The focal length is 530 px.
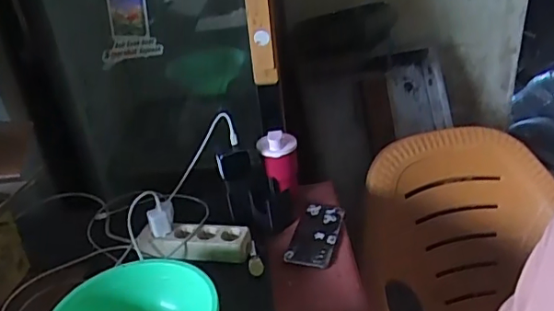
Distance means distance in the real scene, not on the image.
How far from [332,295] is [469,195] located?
56.1 cm

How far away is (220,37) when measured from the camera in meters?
1.716

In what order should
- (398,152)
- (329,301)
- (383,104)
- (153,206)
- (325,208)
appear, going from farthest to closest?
(383,104), (398,152), (325,208), (153,206), (329,301)

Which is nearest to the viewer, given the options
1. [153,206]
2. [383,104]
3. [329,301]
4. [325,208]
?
[329,301]

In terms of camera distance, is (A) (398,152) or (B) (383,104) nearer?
(A) (398,152)

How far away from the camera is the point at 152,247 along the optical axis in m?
0.931

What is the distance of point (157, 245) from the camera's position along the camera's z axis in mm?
925

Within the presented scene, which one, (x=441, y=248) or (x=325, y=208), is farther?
(x=441, y=248)

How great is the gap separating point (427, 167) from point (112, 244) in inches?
28.00

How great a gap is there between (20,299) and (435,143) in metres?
0.912

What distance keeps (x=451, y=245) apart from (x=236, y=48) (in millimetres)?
905

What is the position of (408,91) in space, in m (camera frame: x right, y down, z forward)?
(0.421, -0.205, 1.693)

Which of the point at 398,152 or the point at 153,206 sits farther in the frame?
the point at 398,152

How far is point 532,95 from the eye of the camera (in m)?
2.568

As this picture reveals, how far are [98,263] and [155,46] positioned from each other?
42.3 centimetres

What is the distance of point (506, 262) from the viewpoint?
4.066 feet

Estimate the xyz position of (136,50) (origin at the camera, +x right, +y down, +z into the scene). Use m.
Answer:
(-0.273, -0.205, 1.026)

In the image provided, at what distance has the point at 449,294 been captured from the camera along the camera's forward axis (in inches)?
47.93

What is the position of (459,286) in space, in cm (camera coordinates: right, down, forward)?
(42.3, 30.3, 122.0)

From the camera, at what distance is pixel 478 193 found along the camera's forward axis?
1.240 m

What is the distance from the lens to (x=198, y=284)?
0.760 m

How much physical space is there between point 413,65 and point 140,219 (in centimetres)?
111.0

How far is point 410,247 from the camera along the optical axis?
1.207 metres
